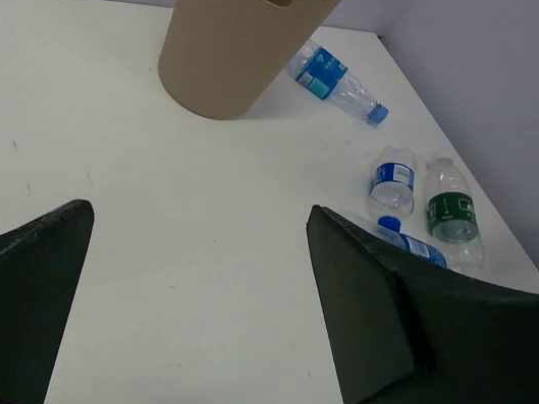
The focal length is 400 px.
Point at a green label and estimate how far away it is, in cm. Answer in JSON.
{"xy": [448, 207], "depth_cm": 60.7}
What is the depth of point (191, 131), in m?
0.551
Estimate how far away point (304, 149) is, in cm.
62.5
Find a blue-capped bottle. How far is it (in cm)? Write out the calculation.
Location: (314, 67)
Edges: (330, 100), (349, 72)
Size in the image = sqrt((349 - 330)^2 + (100 - 72)^2) = 34 px
True size ≈ 6.2 cm
Distance from the camera = focal length * true size / size in the image = 400 * 6.2 / 34 = 72.9 cm
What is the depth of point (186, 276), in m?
0.439
